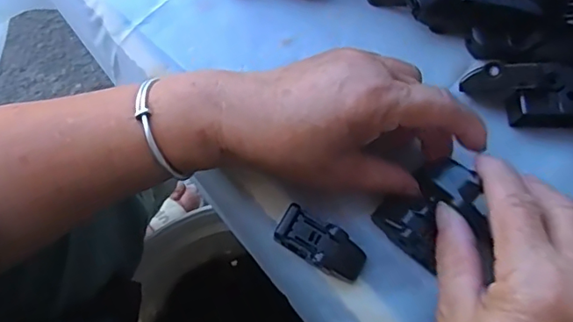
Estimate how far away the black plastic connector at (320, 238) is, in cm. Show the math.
Edges: (279, 221), (363, 268)
Physical size: about 5.3 cm
Size in the image = sqrt((363 - 279)^2 + (268 - 221)^2) = 96 px
Focal length: about 530 px
Depth = focal length * physical size / size in the image = 530 * 5.3 / 96 = 29.3 cm
